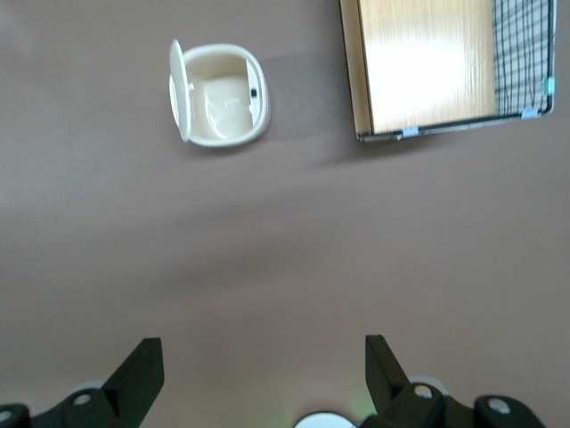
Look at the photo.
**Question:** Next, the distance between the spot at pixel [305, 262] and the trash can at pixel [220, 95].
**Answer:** ~0.336 m.

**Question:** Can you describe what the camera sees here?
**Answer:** A plain brownish-grey surface is seen from above, with a small white container near the upper left whose lid stands open. At the upper right, partly cut off, is an object with a light wood-look panel, a dark wire grid and pale blue clips. Two black gripper fingers reach in from the bottom corners, with part of a round white thing between them.

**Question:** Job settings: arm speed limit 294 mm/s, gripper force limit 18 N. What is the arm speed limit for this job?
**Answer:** 294 mm/s

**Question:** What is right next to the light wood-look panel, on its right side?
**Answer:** A dark wire grid is next to the panel on its right.

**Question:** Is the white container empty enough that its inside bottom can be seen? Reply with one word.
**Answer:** Yes

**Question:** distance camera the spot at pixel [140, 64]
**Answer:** ~0.588 m.

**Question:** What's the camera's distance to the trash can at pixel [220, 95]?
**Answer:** ~0.588 m.

